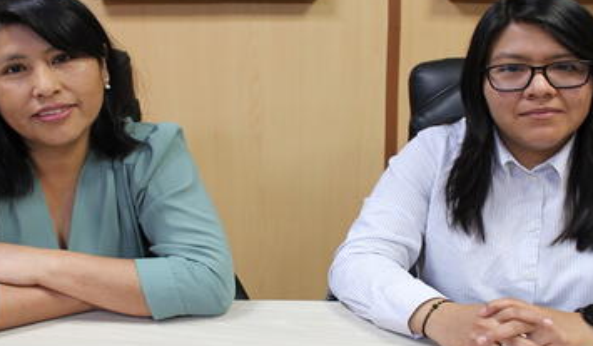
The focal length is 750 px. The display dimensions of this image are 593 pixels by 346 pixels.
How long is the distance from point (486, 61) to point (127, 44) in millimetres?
1271

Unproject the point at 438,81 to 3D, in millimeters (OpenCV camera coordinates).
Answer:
(310, -201, 1654)

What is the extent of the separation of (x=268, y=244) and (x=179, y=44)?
0.69 meters

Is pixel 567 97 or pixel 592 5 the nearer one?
pixel 567 97

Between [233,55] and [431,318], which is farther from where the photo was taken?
[233,55]

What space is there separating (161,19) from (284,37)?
0.38 metres

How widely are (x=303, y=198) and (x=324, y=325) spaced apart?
124 cm

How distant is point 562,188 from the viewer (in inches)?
53.3

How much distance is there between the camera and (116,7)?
2.27 meters

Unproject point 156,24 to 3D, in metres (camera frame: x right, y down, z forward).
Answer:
(-0.42, -0.45, 2.27)

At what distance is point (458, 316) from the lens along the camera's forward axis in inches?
42.0

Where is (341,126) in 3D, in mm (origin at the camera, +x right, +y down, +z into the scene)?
(138, -143, 2317)

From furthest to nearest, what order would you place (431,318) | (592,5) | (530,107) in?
(592,5) → (530,107) → (431,318)

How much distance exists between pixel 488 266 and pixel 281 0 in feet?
3.85

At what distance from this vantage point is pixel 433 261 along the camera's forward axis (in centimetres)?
143

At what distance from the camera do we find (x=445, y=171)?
143 centimetres

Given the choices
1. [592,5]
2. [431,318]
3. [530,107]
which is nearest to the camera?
[431,318]

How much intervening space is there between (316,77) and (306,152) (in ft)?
0.78

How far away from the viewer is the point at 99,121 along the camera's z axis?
1.42 meters

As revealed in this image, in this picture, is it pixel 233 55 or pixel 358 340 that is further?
pixel 233 55

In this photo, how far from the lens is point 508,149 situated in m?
1.41

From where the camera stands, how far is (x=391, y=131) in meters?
2.34

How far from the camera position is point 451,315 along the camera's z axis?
108cm
